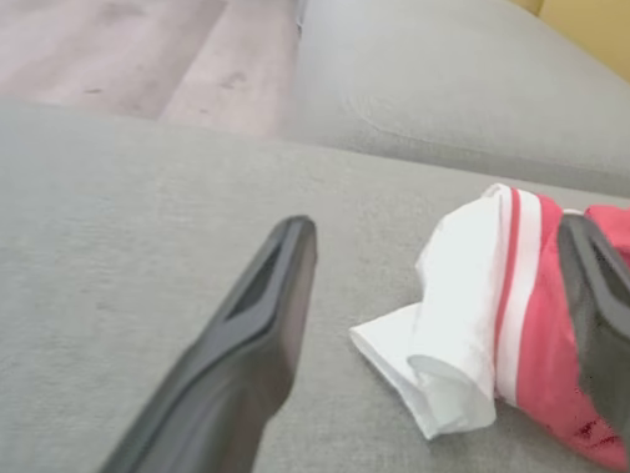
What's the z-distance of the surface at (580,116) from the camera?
69.2 cm
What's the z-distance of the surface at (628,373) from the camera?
7.3 cm
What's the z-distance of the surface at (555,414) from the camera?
21.7 cm
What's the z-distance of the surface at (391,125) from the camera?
62.3 cm
